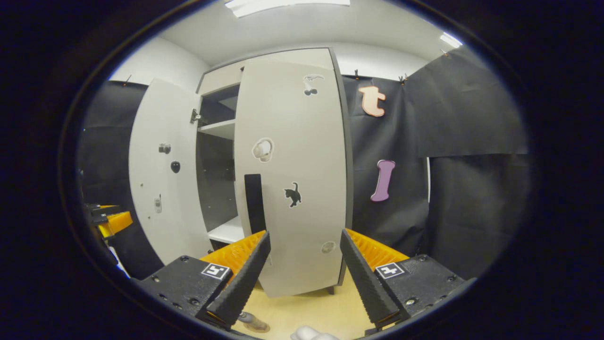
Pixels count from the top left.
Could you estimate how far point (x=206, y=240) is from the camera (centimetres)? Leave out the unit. 44.7
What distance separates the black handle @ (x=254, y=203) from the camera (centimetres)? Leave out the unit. 29.1
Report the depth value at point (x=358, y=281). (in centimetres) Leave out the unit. 7.7
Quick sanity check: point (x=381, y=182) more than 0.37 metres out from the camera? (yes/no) Yes
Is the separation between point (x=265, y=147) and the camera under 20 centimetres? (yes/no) No
